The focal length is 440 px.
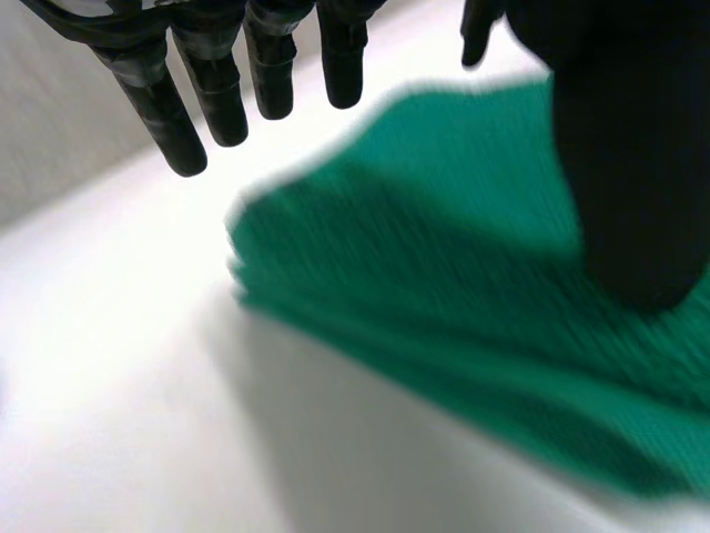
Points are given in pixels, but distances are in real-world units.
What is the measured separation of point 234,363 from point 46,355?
0.144 metres

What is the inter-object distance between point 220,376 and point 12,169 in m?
0.537

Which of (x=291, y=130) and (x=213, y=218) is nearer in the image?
(x=213, y=218)

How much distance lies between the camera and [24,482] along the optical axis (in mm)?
182

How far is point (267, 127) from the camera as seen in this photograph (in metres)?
0.470

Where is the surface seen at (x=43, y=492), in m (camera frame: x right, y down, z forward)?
(-0.126, 0.089, 0.174)

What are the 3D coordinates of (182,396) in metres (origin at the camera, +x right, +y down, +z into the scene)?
(-0.076, 0.056, 0.191)

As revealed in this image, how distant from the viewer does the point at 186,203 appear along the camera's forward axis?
376 millimetres

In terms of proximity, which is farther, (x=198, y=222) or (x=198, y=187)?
(x=198, y=187)

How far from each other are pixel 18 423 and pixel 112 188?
0.375 metres

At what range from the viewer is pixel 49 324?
0.945 ft

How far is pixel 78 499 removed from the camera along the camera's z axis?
0.541ft

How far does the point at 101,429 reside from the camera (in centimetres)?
19.1

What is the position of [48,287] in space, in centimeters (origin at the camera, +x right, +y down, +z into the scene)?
(-24.4, 1.3, 34.3)

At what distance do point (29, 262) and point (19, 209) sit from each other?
8.19 inches

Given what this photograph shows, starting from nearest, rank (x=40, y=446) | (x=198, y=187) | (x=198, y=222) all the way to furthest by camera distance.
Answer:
(x=40, y=446)
(x=198, y=222)
(x=198, y=187)

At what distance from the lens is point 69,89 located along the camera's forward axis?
54.7 cm

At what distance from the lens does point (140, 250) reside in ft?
1.093

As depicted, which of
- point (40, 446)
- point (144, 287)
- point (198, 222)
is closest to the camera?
point (40, 446)

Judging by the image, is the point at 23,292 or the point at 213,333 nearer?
the point at 213,333

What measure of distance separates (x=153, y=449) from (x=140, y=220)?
270 mm

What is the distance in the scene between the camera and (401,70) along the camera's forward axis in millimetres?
460

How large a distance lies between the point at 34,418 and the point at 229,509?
138mm
